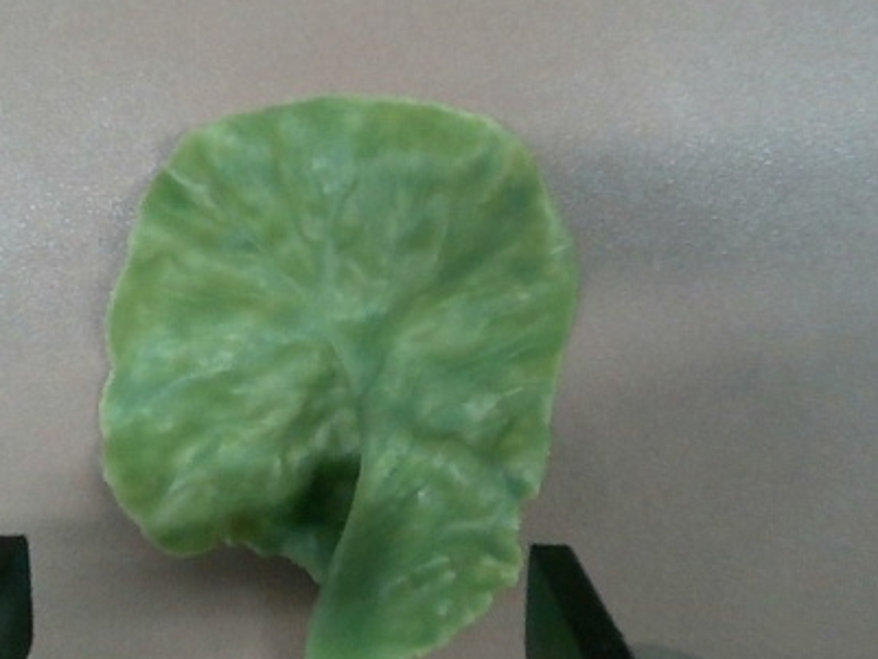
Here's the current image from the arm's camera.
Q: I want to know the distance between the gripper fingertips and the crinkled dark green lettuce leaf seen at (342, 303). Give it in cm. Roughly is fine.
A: 6 centimeters
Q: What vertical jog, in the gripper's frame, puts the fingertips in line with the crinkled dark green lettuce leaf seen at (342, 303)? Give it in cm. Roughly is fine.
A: up: 5 centimeters
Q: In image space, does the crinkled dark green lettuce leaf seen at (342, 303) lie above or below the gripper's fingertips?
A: above
